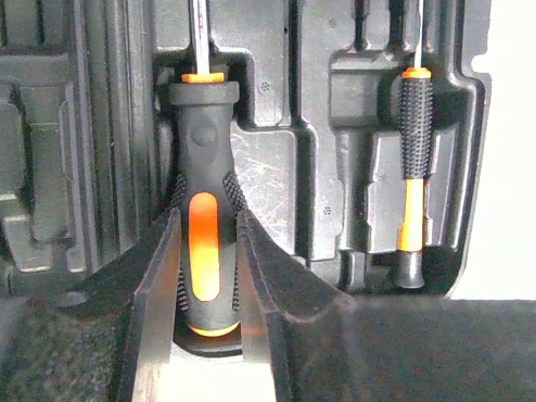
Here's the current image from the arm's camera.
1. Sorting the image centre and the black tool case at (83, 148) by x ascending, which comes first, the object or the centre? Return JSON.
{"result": "the object"}
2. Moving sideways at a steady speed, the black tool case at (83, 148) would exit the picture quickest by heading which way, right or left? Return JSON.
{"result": "left"}
